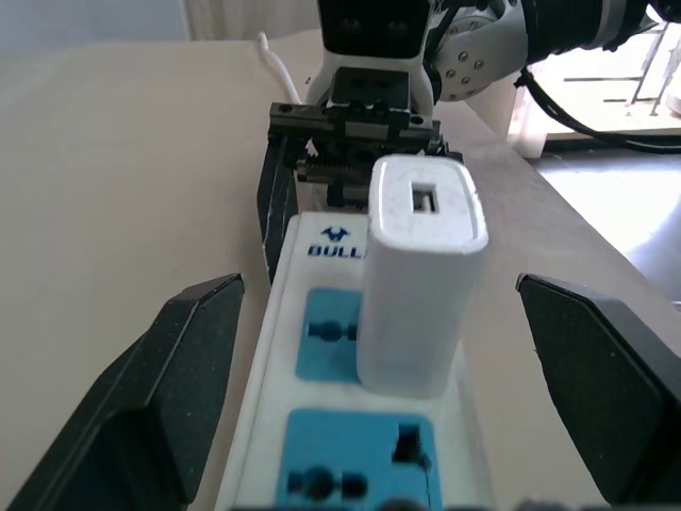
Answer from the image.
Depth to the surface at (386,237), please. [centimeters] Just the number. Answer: 8.7
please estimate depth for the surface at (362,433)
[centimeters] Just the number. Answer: 10.1
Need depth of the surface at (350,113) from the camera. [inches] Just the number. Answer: 6.9
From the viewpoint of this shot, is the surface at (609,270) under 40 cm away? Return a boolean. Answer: True
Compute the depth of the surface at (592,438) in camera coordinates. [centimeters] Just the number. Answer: 7.4
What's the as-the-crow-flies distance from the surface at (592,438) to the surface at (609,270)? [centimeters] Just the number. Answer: 15.6
